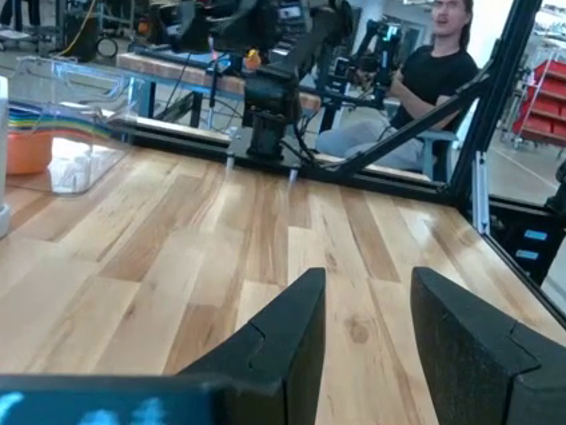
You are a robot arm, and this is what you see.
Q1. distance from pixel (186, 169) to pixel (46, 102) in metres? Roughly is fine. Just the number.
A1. 0.22

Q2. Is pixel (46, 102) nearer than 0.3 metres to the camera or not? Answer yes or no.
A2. no

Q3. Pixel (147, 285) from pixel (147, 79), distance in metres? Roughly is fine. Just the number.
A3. 1.66

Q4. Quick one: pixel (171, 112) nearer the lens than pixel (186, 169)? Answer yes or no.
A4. no

